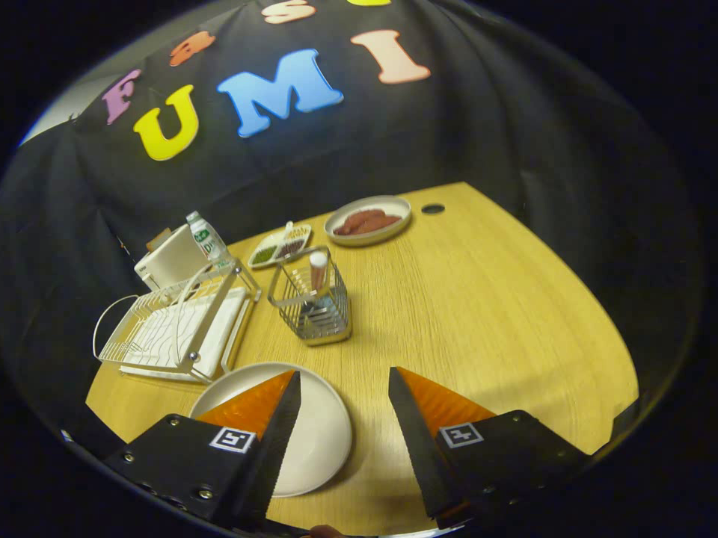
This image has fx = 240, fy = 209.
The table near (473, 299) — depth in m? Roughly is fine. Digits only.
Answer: 0.28
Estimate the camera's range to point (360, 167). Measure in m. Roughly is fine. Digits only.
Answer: 0.62
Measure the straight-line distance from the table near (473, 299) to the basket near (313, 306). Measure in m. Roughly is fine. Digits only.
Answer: 0.20
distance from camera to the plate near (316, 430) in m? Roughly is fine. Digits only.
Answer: 0.19
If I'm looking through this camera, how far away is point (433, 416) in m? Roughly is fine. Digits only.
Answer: 0.08
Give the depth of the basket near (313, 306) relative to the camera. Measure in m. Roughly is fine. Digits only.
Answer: 0.31
